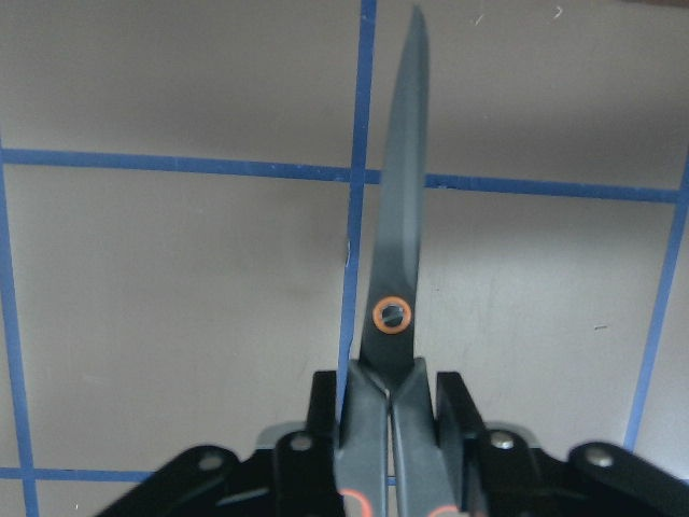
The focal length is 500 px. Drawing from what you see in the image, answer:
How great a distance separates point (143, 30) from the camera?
322 mm

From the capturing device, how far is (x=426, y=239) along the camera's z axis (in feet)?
1.186

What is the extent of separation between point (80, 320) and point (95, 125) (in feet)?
0.458

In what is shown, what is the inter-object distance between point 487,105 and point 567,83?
0.190ft

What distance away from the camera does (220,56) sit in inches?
12.91

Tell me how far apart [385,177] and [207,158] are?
22.0 centimetres

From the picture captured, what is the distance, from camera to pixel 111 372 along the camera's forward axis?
1.219 ft

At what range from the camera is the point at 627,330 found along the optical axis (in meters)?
0.385

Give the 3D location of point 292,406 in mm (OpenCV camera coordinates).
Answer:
(-44, 115, 384)

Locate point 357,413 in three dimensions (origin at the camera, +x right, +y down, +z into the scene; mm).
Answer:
(3, 45, 145)

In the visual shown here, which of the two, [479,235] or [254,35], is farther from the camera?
[479,235]

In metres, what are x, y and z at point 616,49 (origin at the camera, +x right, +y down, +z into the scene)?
(0.184, -0.143, 0.341)

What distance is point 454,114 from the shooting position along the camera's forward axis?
344mm

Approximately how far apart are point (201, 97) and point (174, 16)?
5.2cm

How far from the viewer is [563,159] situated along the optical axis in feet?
1.165

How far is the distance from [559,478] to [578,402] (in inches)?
12.86

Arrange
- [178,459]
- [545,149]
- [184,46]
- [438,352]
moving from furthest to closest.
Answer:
[438,352] → [545,149] → [184,46] → [178,459]

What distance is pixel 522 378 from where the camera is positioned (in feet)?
1.276

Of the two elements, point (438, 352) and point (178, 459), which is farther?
point (438, 352)

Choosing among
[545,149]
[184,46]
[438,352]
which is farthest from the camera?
[438,352]

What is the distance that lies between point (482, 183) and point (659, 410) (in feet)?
0.789

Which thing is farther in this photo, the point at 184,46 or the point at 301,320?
the point at 301,320

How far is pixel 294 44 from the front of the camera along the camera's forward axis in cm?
32.9
